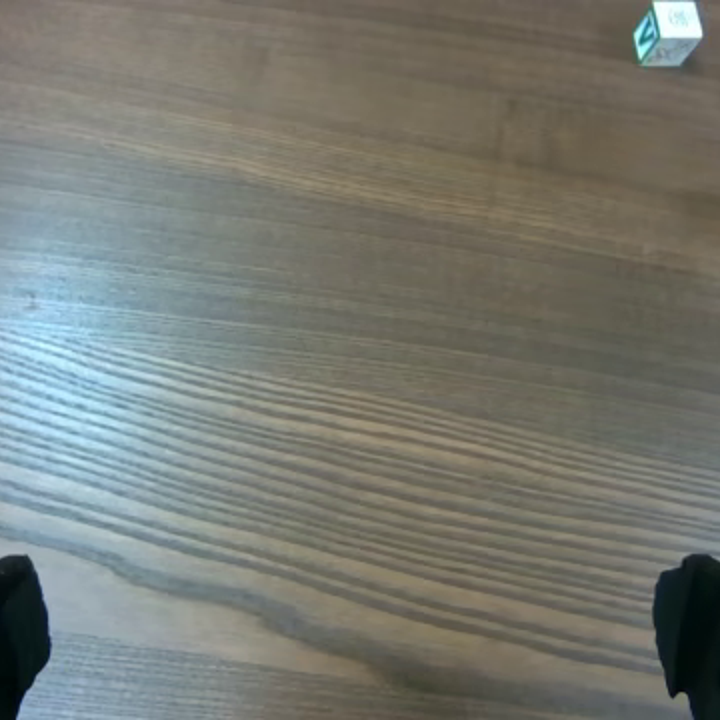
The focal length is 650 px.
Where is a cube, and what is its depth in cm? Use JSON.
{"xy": [669, 31], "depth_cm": 42.8}
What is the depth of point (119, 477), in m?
0.352
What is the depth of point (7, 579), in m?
0.087
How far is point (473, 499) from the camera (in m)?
0.365
